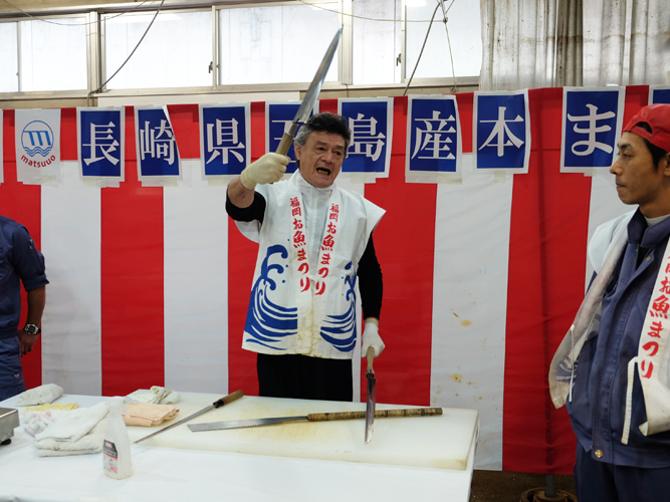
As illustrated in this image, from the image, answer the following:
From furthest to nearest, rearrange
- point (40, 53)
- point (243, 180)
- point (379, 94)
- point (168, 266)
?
1. point (40, 53)
2. point (379, 94)
3. point (168, 266)
4. point (243, 180)

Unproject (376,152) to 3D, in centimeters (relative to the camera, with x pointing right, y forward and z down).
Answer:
(20, 258, -47)

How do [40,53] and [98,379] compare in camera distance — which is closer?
[98,379]

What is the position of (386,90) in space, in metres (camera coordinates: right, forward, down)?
(0.36, 3.84, -1.14)

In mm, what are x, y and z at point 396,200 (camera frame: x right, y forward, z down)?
(295, 2593, -244)

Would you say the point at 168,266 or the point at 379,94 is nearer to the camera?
the point at 168,266

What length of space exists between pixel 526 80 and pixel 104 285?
8.83ft

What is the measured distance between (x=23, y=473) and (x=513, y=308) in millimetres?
2015

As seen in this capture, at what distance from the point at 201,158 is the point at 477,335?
1618mm

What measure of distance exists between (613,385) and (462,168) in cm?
141

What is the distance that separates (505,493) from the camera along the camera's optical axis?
2.59m

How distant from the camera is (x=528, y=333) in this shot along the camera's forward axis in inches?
98.8

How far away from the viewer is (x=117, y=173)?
284cm

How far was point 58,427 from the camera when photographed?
1.39 metres

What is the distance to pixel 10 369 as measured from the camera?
2.43m

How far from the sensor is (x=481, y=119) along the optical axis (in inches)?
97.2

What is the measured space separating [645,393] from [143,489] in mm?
1142

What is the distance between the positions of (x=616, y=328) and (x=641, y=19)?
8.47ft

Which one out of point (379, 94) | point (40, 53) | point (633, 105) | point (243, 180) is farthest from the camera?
point (40, 53)

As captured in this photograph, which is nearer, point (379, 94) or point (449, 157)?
point (449, 157)

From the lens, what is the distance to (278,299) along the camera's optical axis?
1.80 m

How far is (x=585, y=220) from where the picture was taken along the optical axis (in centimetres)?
243

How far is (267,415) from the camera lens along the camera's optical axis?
159 cm
